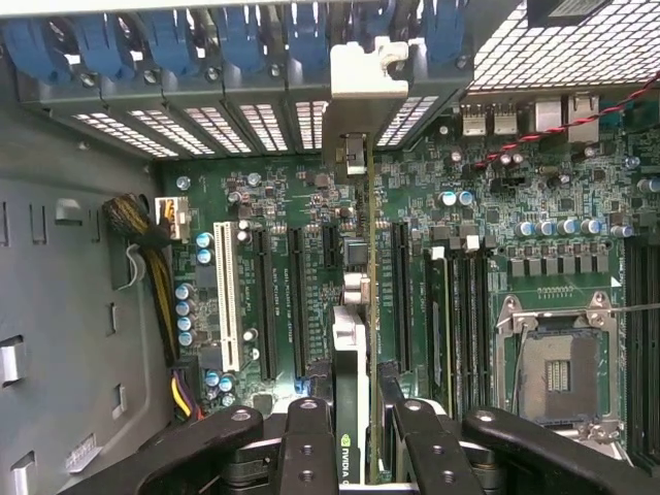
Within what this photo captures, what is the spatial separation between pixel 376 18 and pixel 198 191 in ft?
0.504

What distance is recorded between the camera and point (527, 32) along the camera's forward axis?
0.145 m

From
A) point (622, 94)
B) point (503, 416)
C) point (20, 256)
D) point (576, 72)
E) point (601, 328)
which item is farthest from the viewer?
point (601, 328)

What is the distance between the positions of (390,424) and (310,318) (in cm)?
13.8

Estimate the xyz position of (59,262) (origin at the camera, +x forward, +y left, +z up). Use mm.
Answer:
(151, 101, -4)

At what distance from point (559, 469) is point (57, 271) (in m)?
0.166

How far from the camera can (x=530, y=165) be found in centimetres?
24.4

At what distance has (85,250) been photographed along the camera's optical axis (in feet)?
0.550

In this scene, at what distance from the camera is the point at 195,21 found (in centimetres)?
12.2

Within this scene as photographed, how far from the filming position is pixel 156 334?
0.232m

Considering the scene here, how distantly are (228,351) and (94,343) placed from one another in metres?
0.078

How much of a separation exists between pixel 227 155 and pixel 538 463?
208mm

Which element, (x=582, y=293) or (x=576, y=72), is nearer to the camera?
(x=576, y=72)

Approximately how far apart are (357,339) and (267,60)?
0.096 m

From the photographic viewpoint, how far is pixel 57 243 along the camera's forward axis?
15.0 cm

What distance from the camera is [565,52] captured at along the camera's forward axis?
0.163 metres

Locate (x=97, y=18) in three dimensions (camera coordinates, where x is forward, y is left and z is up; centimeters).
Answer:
(11.4, 6.6, 6.7)

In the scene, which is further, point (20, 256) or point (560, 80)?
point (560, 80)

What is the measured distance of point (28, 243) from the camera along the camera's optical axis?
135mm

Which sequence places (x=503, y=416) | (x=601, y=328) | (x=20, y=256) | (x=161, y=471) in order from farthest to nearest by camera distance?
1. (x=601, y=328)
2. (x=20, y=256)
3. (x=503, y=416)
4. (x=161, y=471)

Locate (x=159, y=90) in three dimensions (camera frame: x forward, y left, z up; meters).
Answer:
(0.132, 0.056, 0.053)

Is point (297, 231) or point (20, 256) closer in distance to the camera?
point (20, 256)

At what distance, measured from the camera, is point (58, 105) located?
0.444ft
